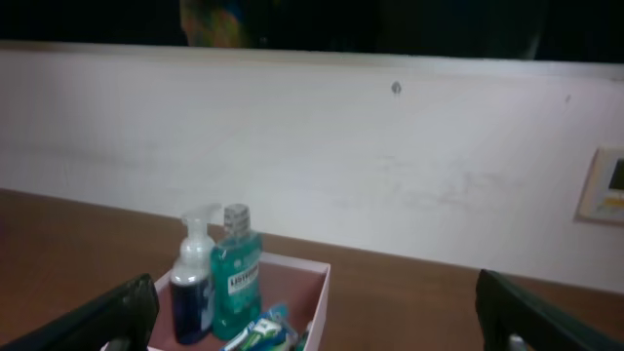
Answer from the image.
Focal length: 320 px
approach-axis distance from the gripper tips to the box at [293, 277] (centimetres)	27.6
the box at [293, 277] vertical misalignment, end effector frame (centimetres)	24.8 down
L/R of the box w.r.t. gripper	left
